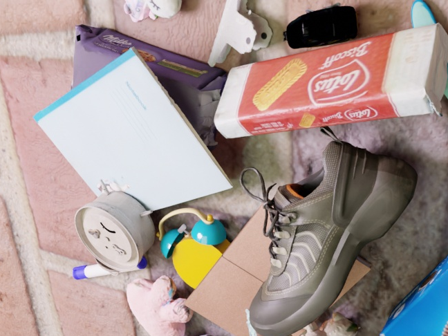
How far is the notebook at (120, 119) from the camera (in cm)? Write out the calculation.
Edges: (88, 77), (182, 203)
True size across the view ≈ 18.8 cm
Apparent size = √((182 - 88)² + (203 - 77)²) = 157 px
Focal length ≈ 630 px
Depth = focal length × true size / apparent size = 630 × 18.8 / 157 = 75.4 cm
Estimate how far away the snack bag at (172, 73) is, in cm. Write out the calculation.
Edges: (73, 54), (217, 107)
True size across the view ≈ 17.6 cm
Apparent size = √((217 - 73)² + (107 - 54)²) = 153 px
Depth = focal length × true size / apparent size = 630 × 17.6 / 153 = 72.5 cm
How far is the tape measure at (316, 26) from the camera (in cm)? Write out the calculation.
Edges: (283, 34), (357, 20)
True size across the view ≈ 6.9 cm
Apparent size = √((357 - 283)² + (34 - 20)²) = 75 px
Depth = focal length × true size / apparent size = 630 × 6.9 / 75 = 58.0 cm
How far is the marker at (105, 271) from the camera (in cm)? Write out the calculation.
Edges: (72, 274), (147, 263)
True size across the view ≈ 11.2 cm
Apparent size = √((147 - 72)² + (274 - 263)²) = 76 px
Depth = focal length × true size / apparent size = 630 × 11.2 / 76 = 92.8 cm
